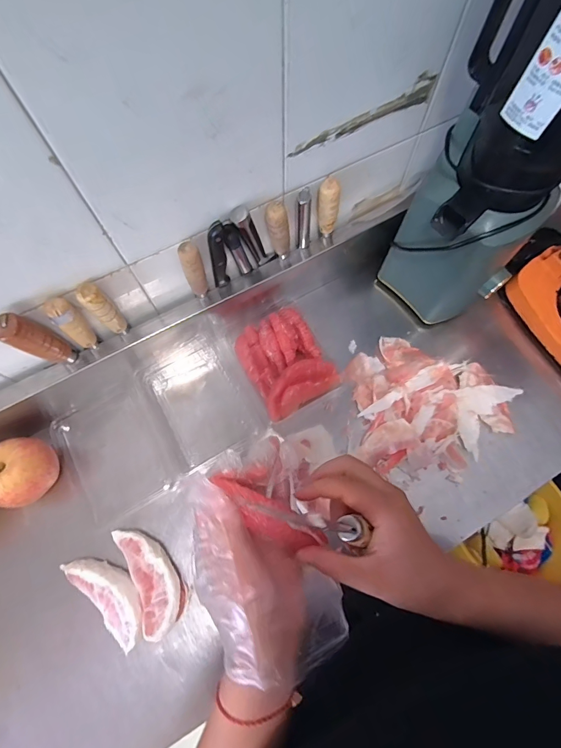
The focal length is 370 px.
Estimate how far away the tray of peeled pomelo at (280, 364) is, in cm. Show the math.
Opposite edges: (260, 321), (309, 402)
True size ≈ 13.9 cm
Size in pixels = √((309 - 260)² + (402 - 321)²) = 95 px
Distance from the camera = focal length × true size / size in pixels = 370 × 13.9 / 95 = 54.1 cm
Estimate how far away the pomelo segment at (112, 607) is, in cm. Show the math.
Opposite edges: (63, 564), (131, 650)
True size ≈ 13.3 cm
Size in pixels = √((131 - 63)² + (650 - 564)²) = 110 px
Distance from the camera = focal length × true size / size in pixels = 370 × 13.3 / 110 = 44.7 cm
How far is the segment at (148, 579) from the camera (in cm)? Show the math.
Opposite edges: (126, 529), (160, 640)
True size ≈ 14.2 cm
Size in pixels = √((160 - 126)² + (640 - 529)²) = 116 px
Distance from the camera = focal length × true size / size in pixels = 370 × 14.2 / 116 = 45.3 cm
